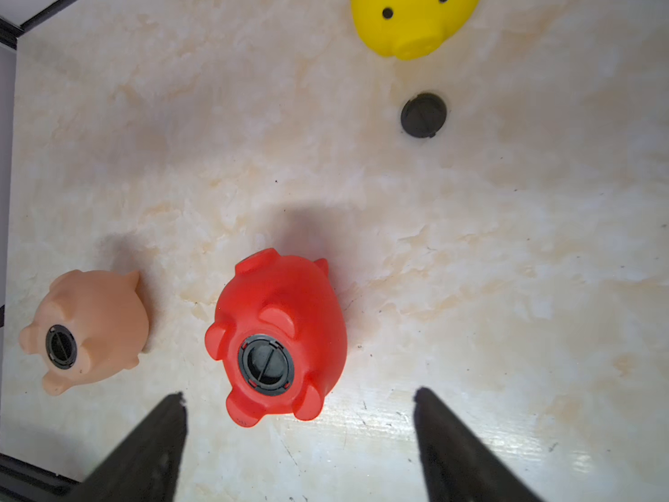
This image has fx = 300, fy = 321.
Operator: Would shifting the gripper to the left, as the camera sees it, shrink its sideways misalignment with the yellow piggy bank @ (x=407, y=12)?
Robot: no
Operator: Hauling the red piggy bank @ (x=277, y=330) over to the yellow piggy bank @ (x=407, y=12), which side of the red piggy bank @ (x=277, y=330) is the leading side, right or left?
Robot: right
